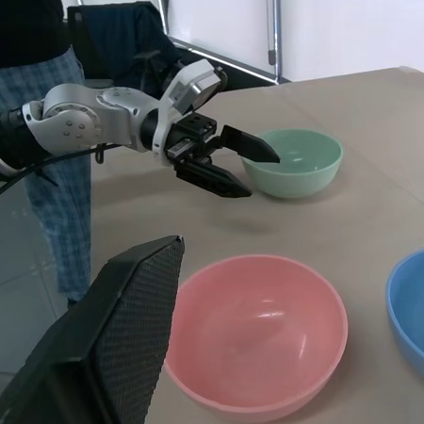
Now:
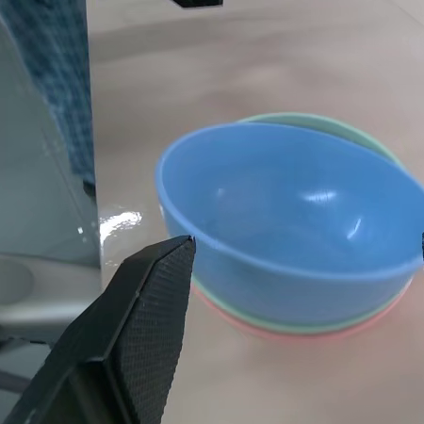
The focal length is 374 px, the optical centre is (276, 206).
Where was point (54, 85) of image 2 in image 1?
[52, 212]
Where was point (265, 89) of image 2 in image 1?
[232, 216]
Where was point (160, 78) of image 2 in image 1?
[148, 211]
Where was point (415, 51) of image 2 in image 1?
[353, 181]
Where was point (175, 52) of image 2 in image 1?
[161, 189]
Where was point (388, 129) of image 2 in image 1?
[331, 245]
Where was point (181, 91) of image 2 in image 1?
[165, 221]
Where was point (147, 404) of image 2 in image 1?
on the gripper
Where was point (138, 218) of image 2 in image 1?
hidden
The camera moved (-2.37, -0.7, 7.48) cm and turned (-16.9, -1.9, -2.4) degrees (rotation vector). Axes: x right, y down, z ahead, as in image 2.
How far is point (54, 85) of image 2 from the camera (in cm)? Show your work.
In image 1: (52, 212)
Lens distortion: too large to triangulate
Depth by eye ≈ 80.9 cm
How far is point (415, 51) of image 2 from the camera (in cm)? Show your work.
In image 1: (353, 181)
Lens distortion: small
Without the rotation = (353, 181) rotated by (16.9, 1.9, 2.4) degrees = (375, 68)
Disparity in x = 375 − 415 = -40 px
Pixels from centre = 375 − 276 = 99 px
Depth = (focal length × move right − pixels from centre × move ahead) / disparity = (374 × (-2.37) − 99 × 7.48) / (-40) = (-886.38 − 740.52) / (-40) = -1626.9 / (-40) = 40.7 cm
